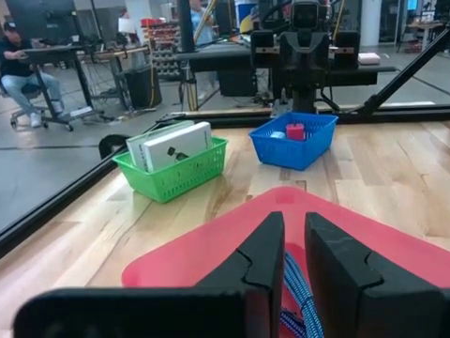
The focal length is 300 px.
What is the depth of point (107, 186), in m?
0.505
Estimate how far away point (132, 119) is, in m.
3.047
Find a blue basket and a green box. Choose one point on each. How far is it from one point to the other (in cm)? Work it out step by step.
Blue basket: pixel (286, 153), depth ≈ 50.6 cm
Green box: pixel (163, 184), depth ≈ 43.3 cm
Difference across the image ≈ 18.6 cm
Depth difference = 50.6 - 43.3 = 7.3 cm
Straight-line distance = √(difference across the image² + depth difference²) = √(18.6² + 7.3²) = 20.0 cm
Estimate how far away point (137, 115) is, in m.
3.157
